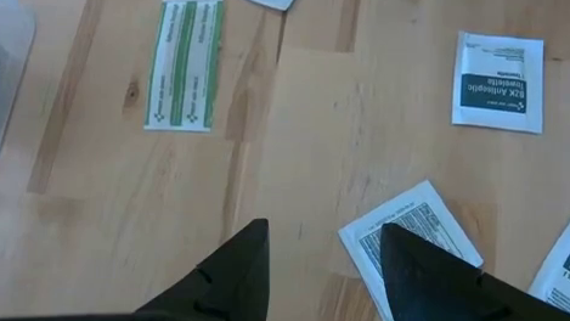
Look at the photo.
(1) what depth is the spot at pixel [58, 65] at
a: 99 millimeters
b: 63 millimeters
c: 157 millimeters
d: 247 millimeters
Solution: d
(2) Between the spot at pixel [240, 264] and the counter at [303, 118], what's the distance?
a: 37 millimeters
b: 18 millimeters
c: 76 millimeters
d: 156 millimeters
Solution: d
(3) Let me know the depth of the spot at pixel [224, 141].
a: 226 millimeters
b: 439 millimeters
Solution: a
